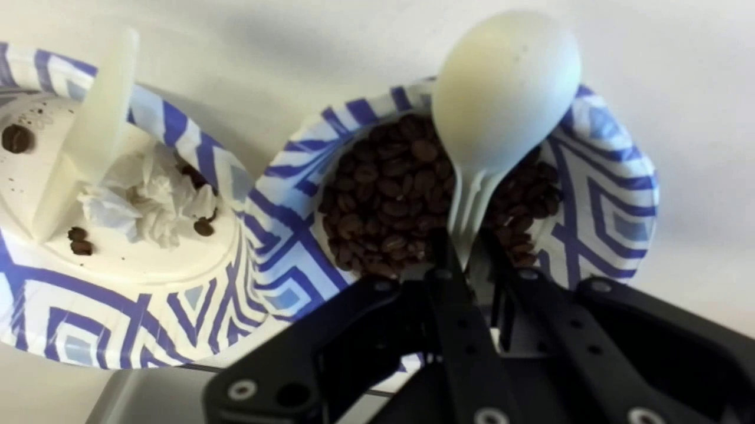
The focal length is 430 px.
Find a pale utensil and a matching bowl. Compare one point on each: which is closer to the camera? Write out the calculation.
Pale utensil: pixel (107, 112), depth ≈ 11.0 cm
Matching bowl: pixel (194, 321), depth ≈ 19.9 cm
Comparison: 11.0 < 19.9
Answer: pale utensil
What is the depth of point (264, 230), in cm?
14.0
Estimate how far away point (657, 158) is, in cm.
17.0
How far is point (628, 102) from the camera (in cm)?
15.6
